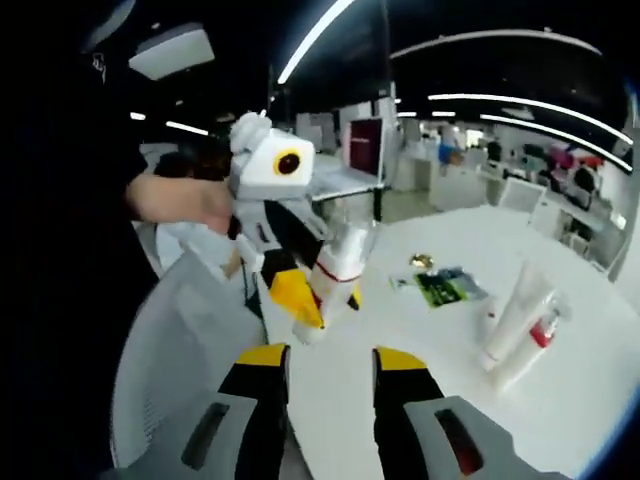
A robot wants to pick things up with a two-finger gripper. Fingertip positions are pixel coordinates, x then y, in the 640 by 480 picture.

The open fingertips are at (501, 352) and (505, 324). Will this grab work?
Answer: No

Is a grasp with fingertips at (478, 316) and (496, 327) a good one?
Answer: Yes

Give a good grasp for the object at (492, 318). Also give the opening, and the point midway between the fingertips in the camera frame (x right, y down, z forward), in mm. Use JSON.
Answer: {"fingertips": [[477, 318], [497, 326]], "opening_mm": 48, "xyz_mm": [296, 139, 312]}

